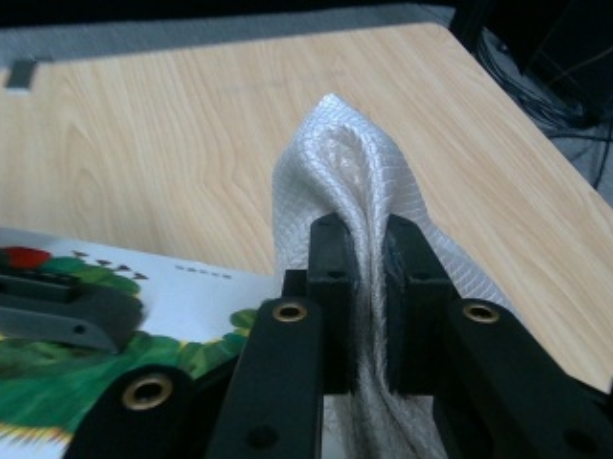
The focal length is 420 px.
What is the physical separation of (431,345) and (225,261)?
0.27m

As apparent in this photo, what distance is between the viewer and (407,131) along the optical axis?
44.2 cm

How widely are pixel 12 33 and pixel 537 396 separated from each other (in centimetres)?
165.2

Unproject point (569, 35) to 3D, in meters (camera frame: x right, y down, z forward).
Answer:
(0.810, -0.598, 1.243)

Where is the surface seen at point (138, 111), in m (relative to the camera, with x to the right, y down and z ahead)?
(-0.163, -0.115, 0.410)

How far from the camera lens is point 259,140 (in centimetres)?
40.8

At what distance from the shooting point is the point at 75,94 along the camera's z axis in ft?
1.35

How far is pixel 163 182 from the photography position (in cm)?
36.6

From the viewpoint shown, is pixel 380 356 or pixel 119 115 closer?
pixel 380 356

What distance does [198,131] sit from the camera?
1.331 feet

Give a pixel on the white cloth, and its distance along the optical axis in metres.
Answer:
(345,153), 0.121 metres

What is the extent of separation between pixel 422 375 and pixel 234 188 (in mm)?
312

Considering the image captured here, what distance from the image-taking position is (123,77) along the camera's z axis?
0.43 m

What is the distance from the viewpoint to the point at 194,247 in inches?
13.16

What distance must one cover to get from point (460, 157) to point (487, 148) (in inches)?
1.55

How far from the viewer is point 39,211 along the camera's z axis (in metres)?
0.34

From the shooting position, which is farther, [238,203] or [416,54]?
[416,54]

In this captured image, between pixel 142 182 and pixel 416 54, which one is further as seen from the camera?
pixel 416 54
